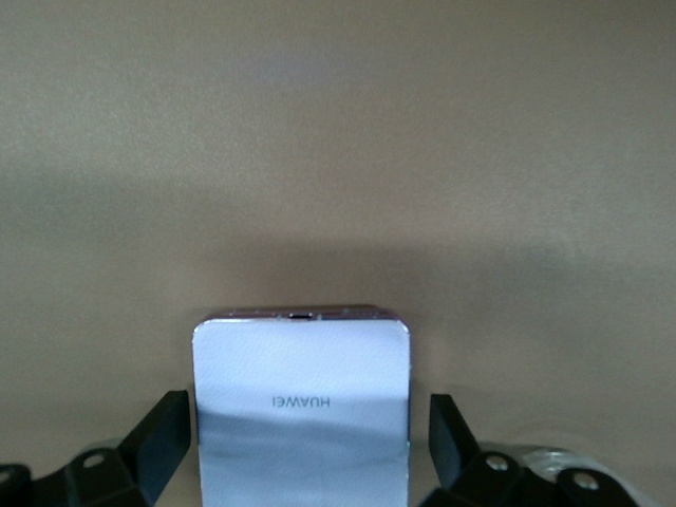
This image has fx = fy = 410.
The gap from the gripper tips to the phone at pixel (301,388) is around 2.9 centimetres.
